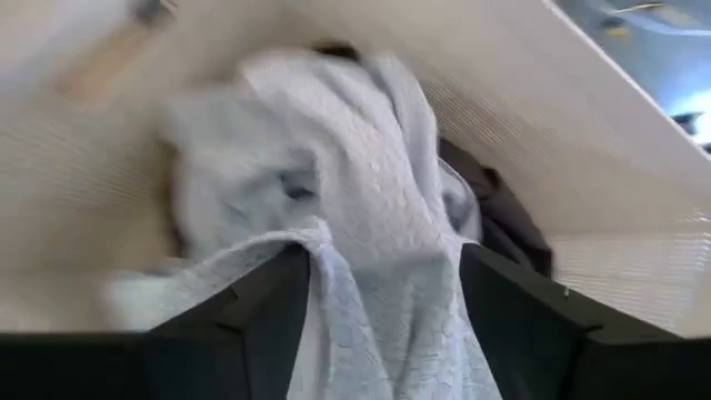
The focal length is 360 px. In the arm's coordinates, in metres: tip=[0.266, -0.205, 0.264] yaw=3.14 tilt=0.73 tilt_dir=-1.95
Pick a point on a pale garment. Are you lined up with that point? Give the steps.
Pale garment: pixel (367, 222)
Spot straight below the gripper: (361, 271)
Error right in the picture ≈ 0.002 m
Error up in the picture ≈ 0.018 m
Picture right, in the arm's axes = (cos(yaw), sin(yaw)) = (cos(3.14), sin(3.14)) = (-1.000, 0.002)
Picture up, in the arm's axes = (-sin(yaw), cos(yaw)) = (-0.002, -1.000)
Move = error right * picture right + error up * picture up = 0.002 * (-1.000, 0.002) + 0.018 * (-0.002, -1.000) = (-0.002, -0.018) m
New position = tip + move = (0.266, -0.205) + (-0.002, -0.018) = (0.264, -0.223) m
Distance to move = sqrt((-0.002)^2 + (-0.018)^2) = 0.018 m
Lined up (within 0.02 m)? 0.018 < 0.02, so yes
